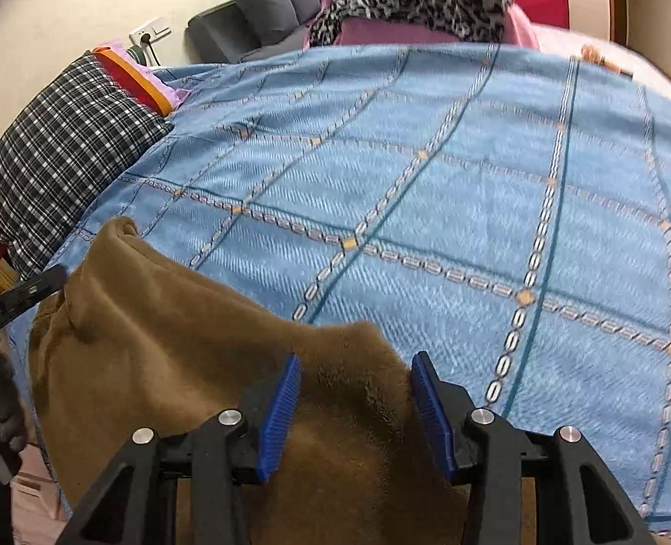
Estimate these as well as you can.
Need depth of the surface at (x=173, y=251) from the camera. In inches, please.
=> Close to 10.9 inches.
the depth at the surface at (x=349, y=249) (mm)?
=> I'd estimate 218 millimeters.
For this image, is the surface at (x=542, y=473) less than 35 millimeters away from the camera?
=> No
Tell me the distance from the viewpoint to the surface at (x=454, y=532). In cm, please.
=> The surface at (x=454, y=532) sits about 7.9 centimeters away.
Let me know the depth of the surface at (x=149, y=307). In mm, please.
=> 186 millimeters or so.
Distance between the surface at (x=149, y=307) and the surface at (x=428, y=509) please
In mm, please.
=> Straight line: 207 millimeters.
